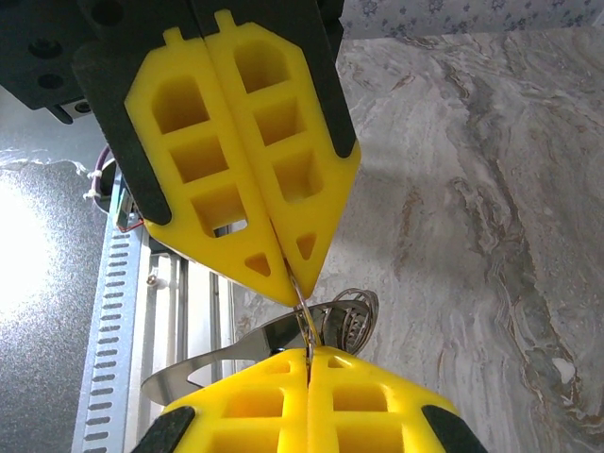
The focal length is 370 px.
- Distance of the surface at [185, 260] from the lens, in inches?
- 14.9in
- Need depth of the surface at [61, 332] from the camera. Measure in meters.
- 0.334m
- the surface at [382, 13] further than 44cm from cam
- yes
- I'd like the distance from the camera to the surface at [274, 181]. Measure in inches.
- 3.2in
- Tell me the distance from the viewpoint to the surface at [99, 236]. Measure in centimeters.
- 38.8cm
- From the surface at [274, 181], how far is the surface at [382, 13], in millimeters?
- 659mm
